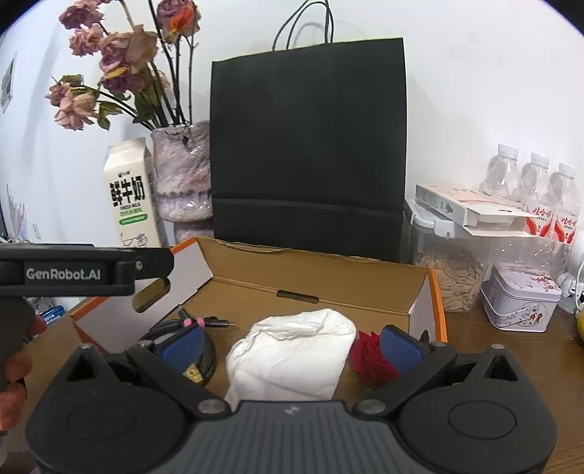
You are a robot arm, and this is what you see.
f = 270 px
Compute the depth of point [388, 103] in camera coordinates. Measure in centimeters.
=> 23.0
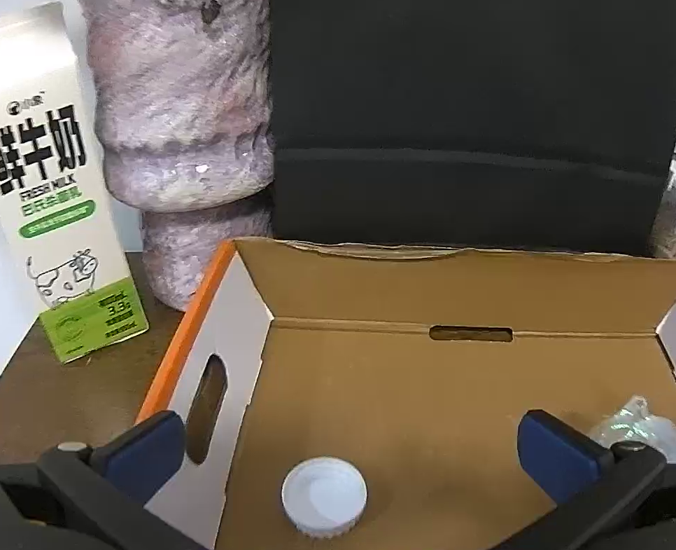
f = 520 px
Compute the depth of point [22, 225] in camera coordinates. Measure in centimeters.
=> 27.6
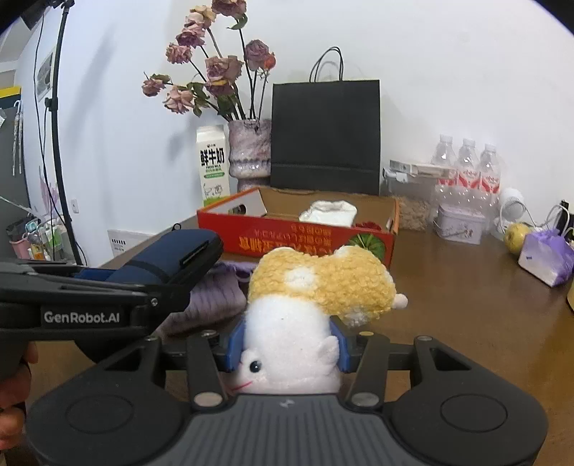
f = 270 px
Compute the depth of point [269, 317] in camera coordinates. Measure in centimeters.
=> 12.7
